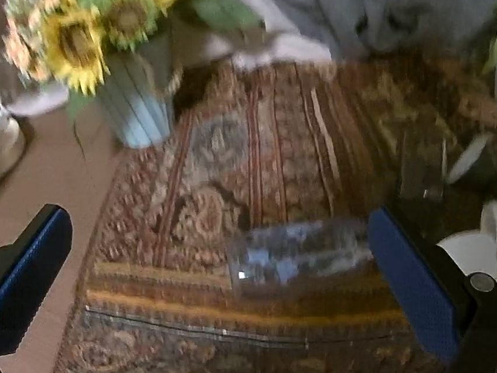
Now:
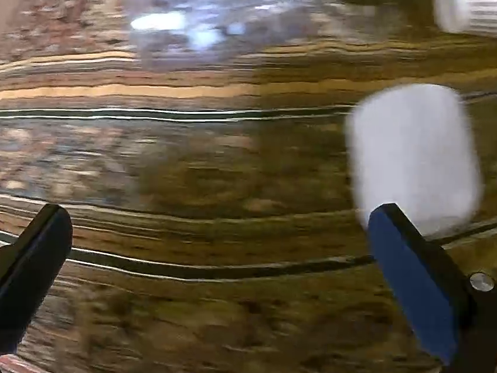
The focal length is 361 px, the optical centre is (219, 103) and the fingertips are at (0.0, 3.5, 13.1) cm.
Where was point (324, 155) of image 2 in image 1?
out of view
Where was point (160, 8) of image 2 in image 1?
[256, 260]
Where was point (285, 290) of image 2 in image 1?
out of view
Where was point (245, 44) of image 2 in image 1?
[320, 283]
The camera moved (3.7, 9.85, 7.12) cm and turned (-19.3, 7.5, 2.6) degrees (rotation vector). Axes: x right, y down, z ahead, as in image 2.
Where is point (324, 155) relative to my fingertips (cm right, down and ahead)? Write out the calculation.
Same point in image 1: out of view, so can't triangulate
Depth ≈ 22.0 cm
Right of the camera ≈ 6.7 cm
Down from the camera ≈ 3.3 cm
Offset = (right, down, depth) − fingertips = (6.7, 3.3, 22.0) − (0.0, 3.5, 13.1) = (6.7, -0.2, 8.9) cm
Between the fingers? no
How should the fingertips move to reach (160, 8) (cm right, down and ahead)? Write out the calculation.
Same point in image 1: (256, 260)
Lens distortion: too large to triangulate
Depth ≈ 23.1 cm
Right of the camera ≈ -3.9 cm
Down from the camera ≈ -6.3 cm
Offset = (right, down, depth) − fingertips = (-3.9, -6.3, 23.1) − (0.0, 3.5, 13.1) = (-3.9, -9.8, 10.0) cm
Between the fingers? no
